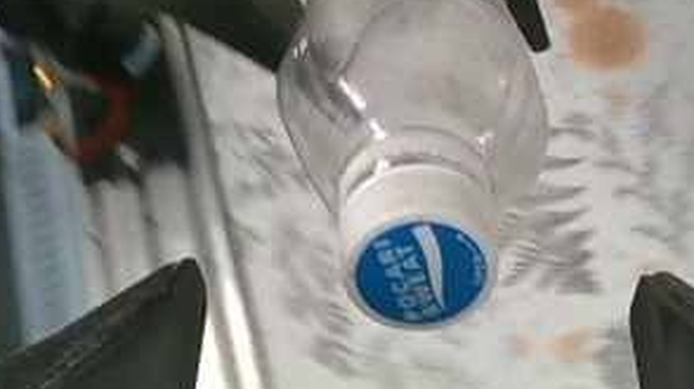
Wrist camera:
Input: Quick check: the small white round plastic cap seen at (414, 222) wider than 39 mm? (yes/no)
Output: no
